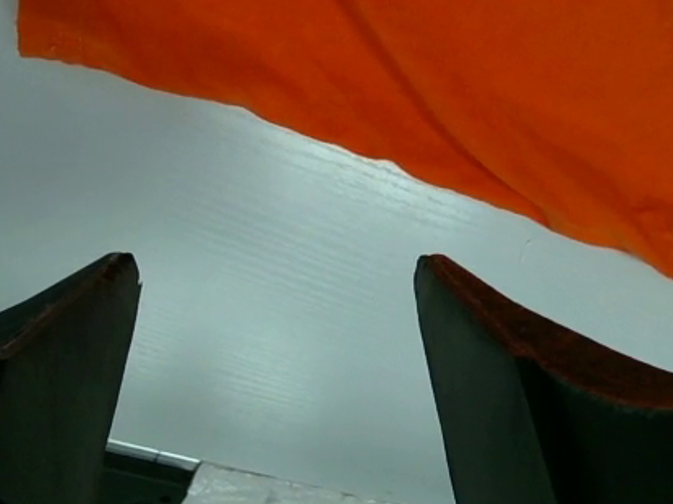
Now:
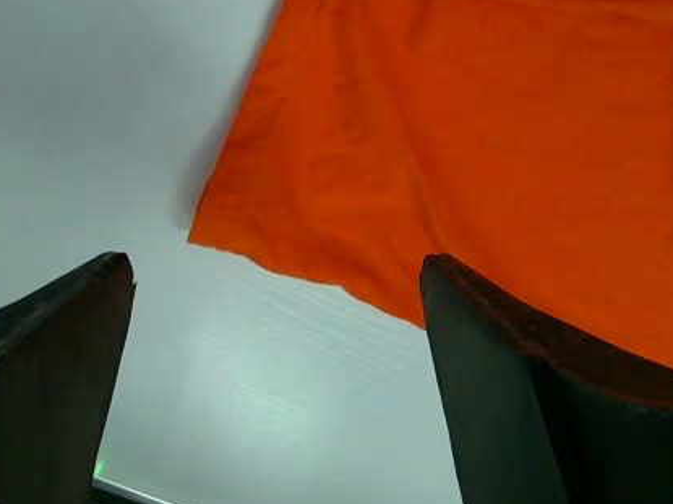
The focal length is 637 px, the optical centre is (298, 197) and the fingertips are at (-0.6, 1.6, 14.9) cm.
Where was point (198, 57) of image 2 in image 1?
out of view
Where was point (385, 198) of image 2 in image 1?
out of view
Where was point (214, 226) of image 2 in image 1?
[51, 26]
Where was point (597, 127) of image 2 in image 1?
out of view
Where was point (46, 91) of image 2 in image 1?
out of view
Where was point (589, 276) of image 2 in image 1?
[565, 55]
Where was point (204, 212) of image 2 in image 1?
[32, 4]
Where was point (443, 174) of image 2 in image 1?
out of view
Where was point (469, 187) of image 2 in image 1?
out of view
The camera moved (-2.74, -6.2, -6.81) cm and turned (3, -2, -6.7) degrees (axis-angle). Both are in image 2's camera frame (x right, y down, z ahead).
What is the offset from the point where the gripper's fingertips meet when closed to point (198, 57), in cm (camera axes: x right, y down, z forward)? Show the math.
Same point in image 1: out of view, so can't triangulate
Estimated depth ≈ 23.8 cm
Right of the camera = (x - centre x) * depth / focal length = (198 - 298) * 23.8 / 637 = -3.7 cm
Down from the camera = (y - centre y) * depth / focal length = (57 - 197) * 23.8 / 637 = -5.2 cm
From the fingertips = (right, down, depth) - fingertips = (-3.7, -5.2, 23.8) - (-0.6, 1.6, 14.9) = (-3.1, -6.8, 8.9) cm
If I closed now, would that point be between the fingertips? no
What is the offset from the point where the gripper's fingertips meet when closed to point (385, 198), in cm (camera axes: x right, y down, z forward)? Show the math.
Same point in image 1: out of view, so can't triangulate
Estimated depth ≈ 26.4 cm
Right of the camera = (x - centre x) * depth / focal length = (385 - 298) * 26.4 / 637 = 3.6 cm
Down from the camera = (y - centre y) * depth / focal length = (198 - 197) * 26.4 / 637 = 0.0 cm
From the fingertips = (right, down, depth) - fingertips = (3.6, 0.0, 26.4) - (-0.6, 1.6, 14.9) = (4.2, -1.6, 11.5) cm
If I closed now, would that point be between the fingertips? no
